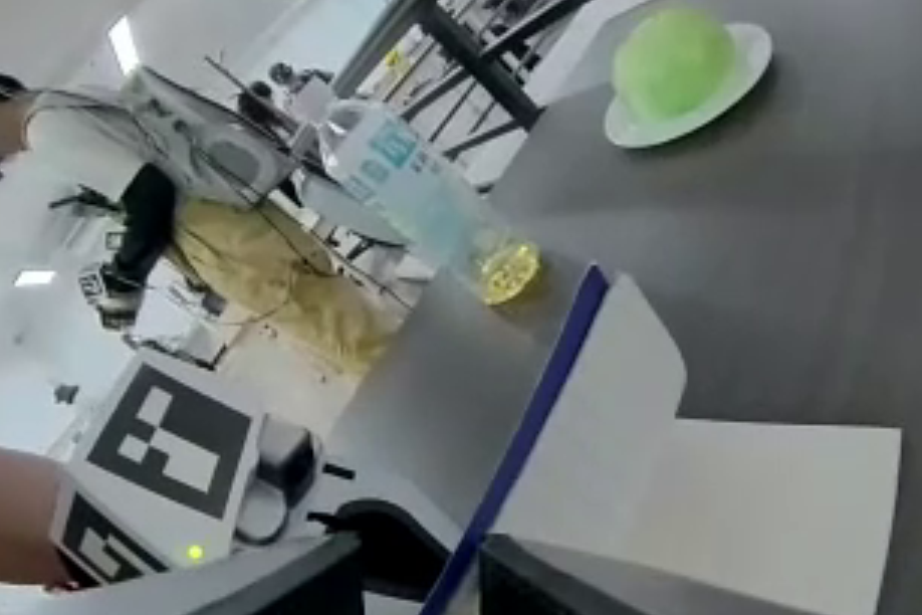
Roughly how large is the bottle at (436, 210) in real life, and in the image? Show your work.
Real size ≈ 19.1 cm
Edge pixels: (329, 112), (522, 289)
Size in the image = √((522 − 329)² + (289 − 112)²) = 262 px
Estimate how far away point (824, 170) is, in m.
0.19
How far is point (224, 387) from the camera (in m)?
0.18
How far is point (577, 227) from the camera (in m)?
0.35
